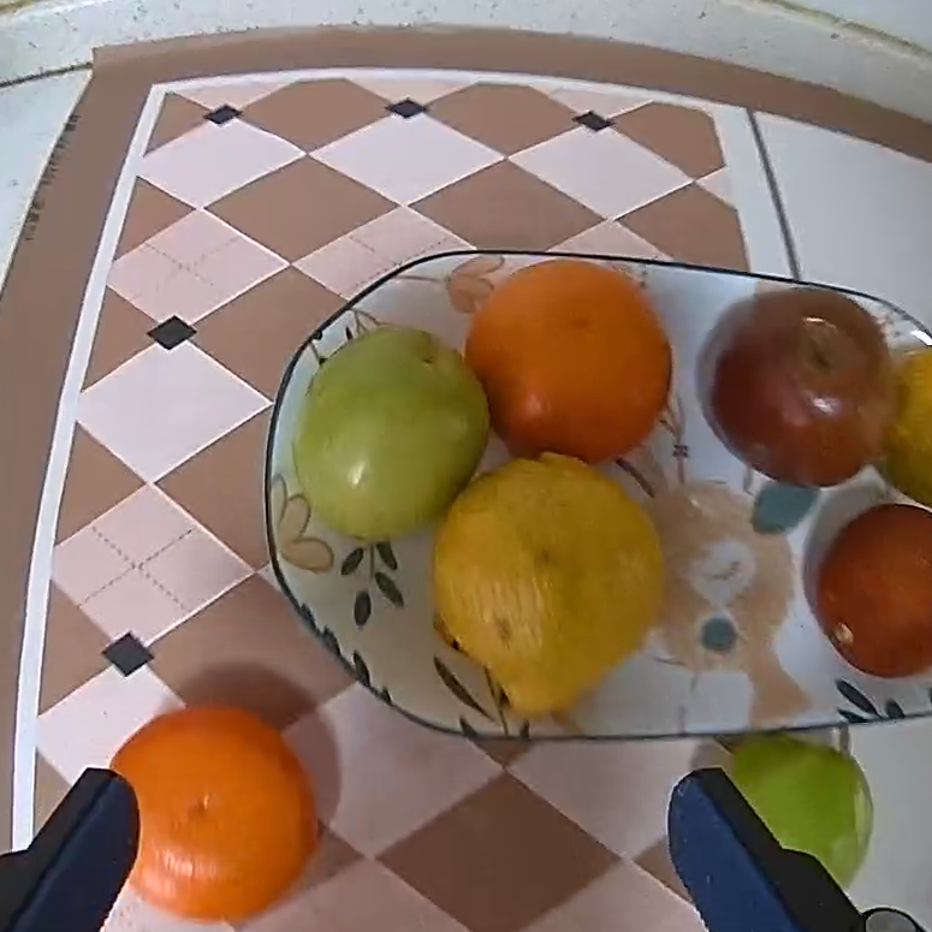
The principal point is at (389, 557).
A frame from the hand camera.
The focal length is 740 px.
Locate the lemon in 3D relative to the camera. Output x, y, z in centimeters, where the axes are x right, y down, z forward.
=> (3.3, 0.2, 16.9)
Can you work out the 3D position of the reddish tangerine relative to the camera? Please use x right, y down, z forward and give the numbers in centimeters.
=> (14.2, 0.5, 17.9)
